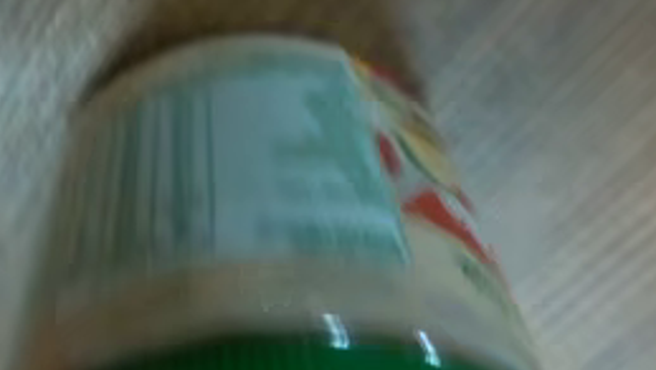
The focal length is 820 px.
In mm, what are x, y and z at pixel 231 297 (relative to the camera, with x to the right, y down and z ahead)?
(-10, 11, 83)

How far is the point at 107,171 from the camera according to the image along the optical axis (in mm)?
105

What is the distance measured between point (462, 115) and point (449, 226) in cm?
3.9

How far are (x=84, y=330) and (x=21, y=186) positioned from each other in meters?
0.059

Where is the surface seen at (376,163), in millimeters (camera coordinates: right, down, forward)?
(6, -3, 104)

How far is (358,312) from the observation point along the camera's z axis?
8.4cm

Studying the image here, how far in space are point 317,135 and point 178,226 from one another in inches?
0.90

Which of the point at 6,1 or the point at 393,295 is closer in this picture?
the point at 393,295

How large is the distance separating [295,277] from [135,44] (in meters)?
0.054

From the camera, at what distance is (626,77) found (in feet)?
0.452

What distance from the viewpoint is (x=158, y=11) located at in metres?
0.119

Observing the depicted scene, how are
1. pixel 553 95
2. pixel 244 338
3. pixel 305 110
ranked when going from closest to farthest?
pixel 244 338, pixel 305 110, pixel 553 95

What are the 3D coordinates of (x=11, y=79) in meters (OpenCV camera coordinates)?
(-0.050, -0.016, 0.123)

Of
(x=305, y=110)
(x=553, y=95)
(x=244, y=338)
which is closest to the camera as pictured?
(x=244, y=338)

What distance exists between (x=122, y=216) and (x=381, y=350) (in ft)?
0.116

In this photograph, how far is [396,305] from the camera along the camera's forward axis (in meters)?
0.086

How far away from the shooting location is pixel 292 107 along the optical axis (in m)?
0.108

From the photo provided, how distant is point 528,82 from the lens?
0.446 feet

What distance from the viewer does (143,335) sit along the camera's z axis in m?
0.081

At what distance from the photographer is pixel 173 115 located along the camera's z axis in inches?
4.23

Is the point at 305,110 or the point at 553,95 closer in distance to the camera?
the point at 305,110
